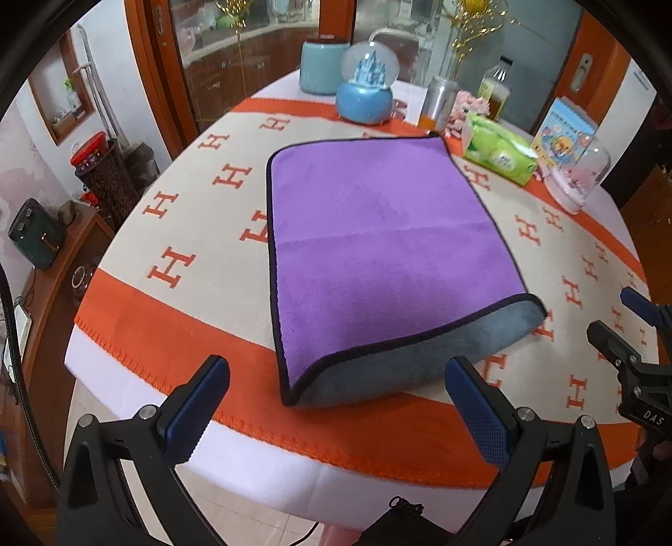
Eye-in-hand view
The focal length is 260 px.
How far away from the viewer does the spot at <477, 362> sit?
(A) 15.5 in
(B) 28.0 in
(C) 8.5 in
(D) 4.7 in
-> C
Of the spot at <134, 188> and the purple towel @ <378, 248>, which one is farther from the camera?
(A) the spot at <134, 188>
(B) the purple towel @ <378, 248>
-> A
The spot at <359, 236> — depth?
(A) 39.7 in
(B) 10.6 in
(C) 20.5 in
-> B
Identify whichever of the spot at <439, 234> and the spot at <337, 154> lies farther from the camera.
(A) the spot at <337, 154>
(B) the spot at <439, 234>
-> A
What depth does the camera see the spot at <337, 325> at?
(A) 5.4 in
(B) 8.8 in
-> B
